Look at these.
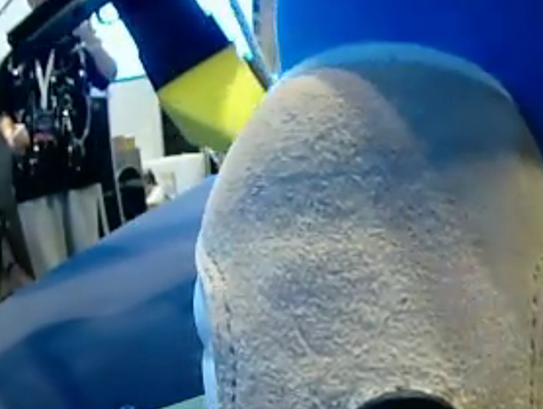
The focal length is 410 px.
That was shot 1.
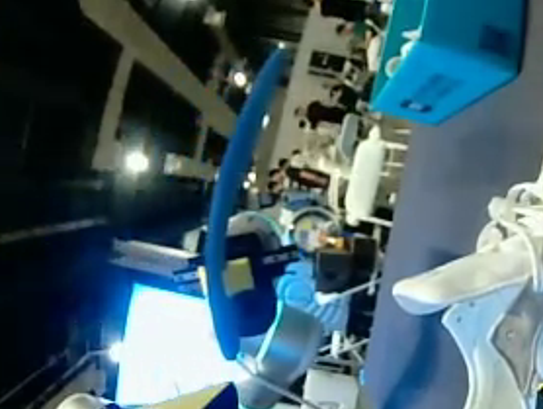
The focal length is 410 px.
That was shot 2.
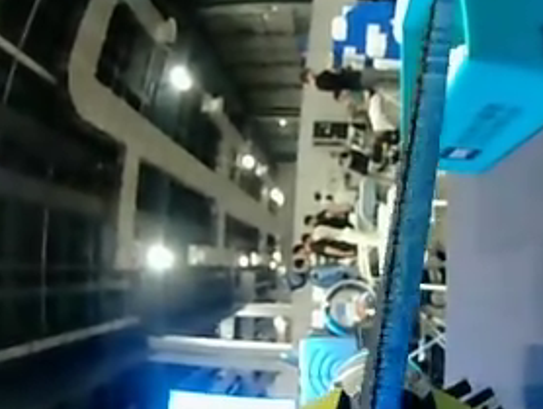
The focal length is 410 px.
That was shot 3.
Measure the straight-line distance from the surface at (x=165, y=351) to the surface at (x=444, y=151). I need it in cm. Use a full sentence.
The surface at (x=165, y=351) and the surface at (x=444, y=151) sit about 701.1 centimetres from each other.
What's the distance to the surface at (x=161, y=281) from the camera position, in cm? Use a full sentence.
The distance between the lens and the surface at (x=161, y=281) is 727.3 centimetres.
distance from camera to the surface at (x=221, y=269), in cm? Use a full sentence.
In camera coordinates, the surface at (x=221, y=269) has a depth of 763.5 centimetres.
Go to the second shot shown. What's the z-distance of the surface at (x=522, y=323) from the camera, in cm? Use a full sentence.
The camera is separated from the surface at (x=522, y=323) by 18.9 centimetres.
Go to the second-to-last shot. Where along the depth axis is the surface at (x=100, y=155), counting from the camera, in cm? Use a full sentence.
Measured from the camera, the surface at (x=100, y=155) is 632.2 centimetres away.
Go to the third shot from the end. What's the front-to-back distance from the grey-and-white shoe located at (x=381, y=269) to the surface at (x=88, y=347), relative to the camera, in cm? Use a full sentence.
Along the viewing axis, the surface at (x=88, y=347) lies beyond the grey-and-white shoe located at (x=381, y=269) by 17.4 centimetres.
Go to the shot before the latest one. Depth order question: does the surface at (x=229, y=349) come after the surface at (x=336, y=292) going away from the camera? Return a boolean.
False
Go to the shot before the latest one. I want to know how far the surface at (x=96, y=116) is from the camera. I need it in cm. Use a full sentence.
From where the picture was taken, the surface at (x=96, y=116) is about 599.3 centimetres away.
